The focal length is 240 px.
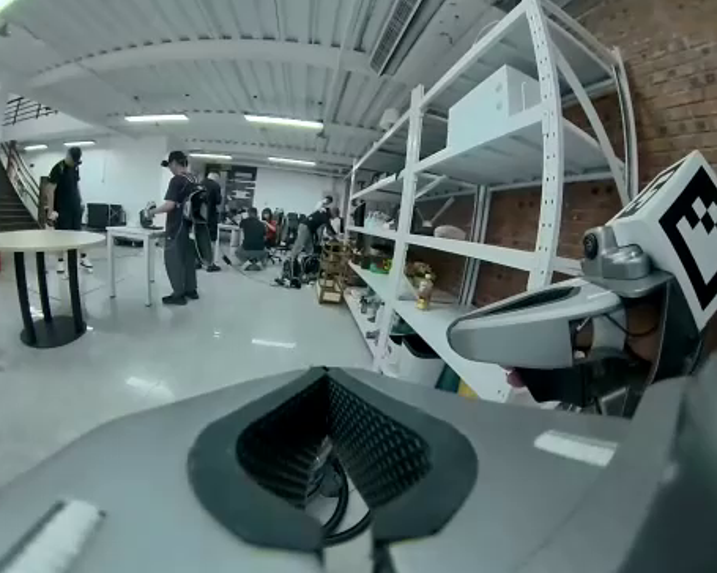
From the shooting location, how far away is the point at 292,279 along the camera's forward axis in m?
3.51

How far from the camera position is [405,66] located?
5.455 feet

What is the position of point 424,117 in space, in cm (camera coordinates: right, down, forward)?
(47.8, -111.5, 135.2)

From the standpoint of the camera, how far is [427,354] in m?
1.17

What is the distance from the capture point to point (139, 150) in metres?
3.32

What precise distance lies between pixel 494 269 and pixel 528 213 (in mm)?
426

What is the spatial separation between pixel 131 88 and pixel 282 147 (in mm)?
3308

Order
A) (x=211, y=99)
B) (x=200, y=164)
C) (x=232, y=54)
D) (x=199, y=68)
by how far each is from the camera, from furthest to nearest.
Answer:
(x=200, y=164) → (x=211, y=99) → (x=199, y=68) → (x=232, y=54)

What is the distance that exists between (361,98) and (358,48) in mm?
1167

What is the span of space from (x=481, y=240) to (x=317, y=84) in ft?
9.61

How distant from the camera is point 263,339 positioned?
75.12 inches

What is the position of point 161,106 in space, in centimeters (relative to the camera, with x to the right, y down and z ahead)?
(-336.6, -308.1, 255.6)

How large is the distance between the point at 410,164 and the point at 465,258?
2.778ft

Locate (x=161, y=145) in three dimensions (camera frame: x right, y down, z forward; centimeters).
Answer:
(-415.8, -293.7, 348.1)

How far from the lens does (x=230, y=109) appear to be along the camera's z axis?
3107 mm

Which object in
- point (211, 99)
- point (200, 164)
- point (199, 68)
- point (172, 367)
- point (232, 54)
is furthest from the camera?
point (200, 164)

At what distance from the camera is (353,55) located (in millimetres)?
1770

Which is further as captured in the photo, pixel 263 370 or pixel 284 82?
pixel 284 82

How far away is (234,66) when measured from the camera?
1960mm

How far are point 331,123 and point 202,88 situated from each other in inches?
90.37

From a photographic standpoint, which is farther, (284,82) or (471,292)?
(284,82)

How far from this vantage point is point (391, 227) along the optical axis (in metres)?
1.84

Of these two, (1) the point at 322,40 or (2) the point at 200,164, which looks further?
(2) the point at 200,164
